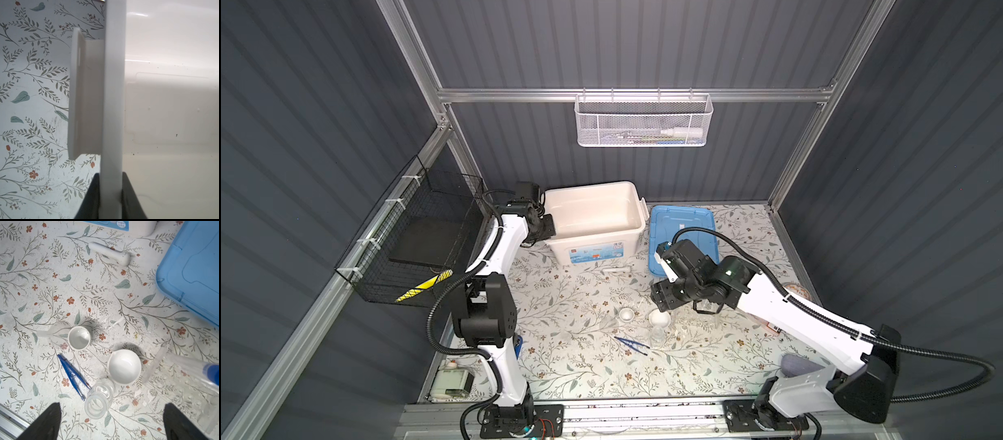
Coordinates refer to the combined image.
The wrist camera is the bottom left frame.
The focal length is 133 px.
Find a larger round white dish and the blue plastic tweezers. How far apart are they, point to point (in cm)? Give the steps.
Larger round white dish: pixel (124, 365), depth ≈ 26.6 cm
Blue plastic tweezers: pixel (69, 373), depth ≈ 28.8 cm
Offset across the image ≈ 11.7 cm
Depth offset = 28.8 − 26.6 = 2.2 cm
Distance = √(offset across the image² + depth offset²) = √(11.7² + 2.2²) = 11.9 cm
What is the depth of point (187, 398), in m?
0.260
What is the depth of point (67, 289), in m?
0.301
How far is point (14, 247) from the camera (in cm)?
32.1
